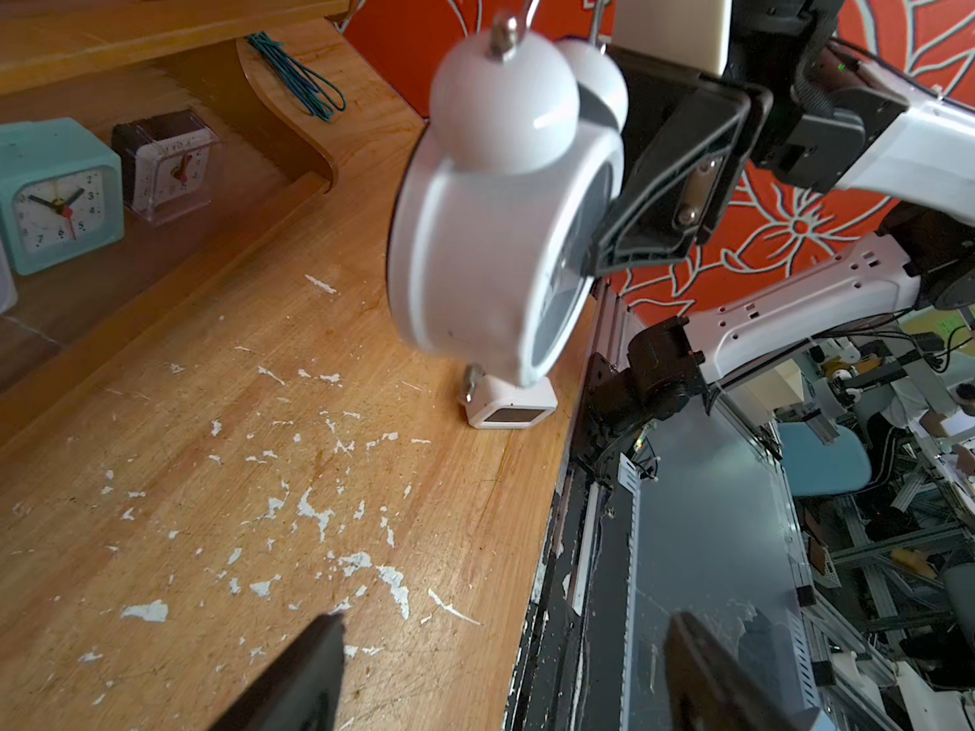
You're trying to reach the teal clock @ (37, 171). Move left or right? Confirmed: left.
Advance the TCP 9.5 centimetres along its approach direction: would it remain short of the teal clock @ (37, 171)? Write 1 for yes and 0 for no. 1
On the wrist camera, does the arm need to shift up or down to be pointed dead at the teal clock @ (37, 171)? Up, in its own frame.
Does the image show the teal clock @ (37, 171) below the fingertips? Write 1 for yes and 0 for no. 0.
